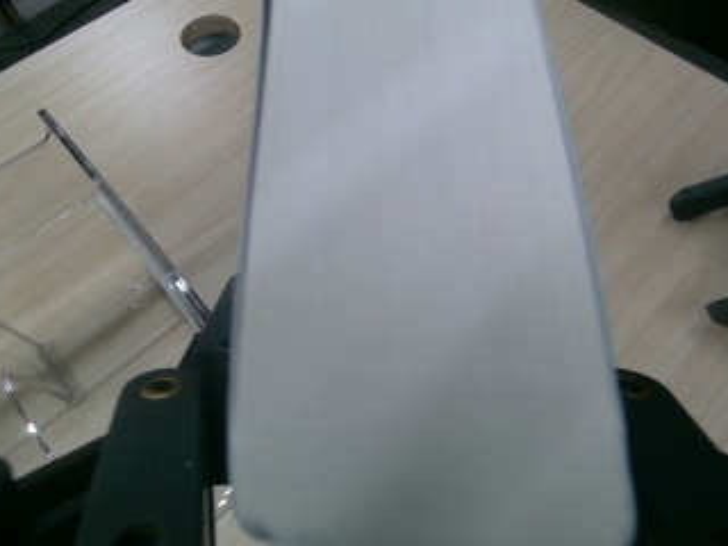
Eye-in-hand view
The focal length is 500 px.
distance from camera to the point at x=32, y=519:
2.4 inches
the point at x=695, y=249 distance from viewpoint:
13.2 inches
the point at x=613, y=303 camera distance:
12.4 inches
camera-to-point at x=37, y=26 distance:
53.9 inches
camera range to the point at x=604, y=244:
13.1 inches
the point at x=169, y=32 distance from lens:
15.7 inches
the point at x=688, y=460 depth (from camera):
2.6 inches
